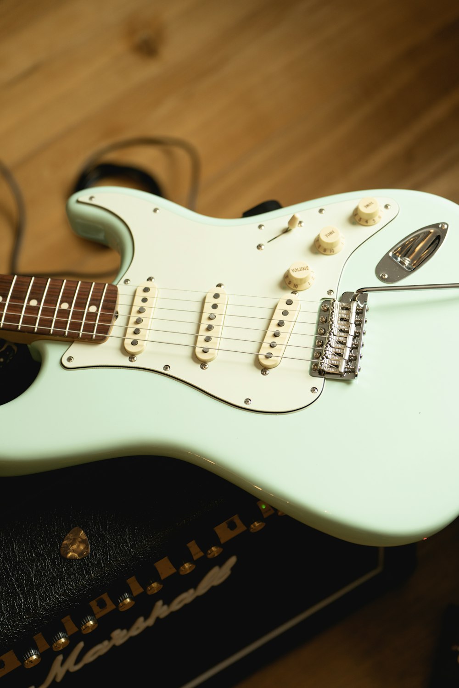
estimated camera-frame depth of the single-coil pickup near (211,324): 82.5 centimeters.
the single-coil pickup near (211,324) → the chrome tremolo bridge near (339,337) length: 11.9 centimeters.
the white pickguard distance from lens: 84.5 centimeters.
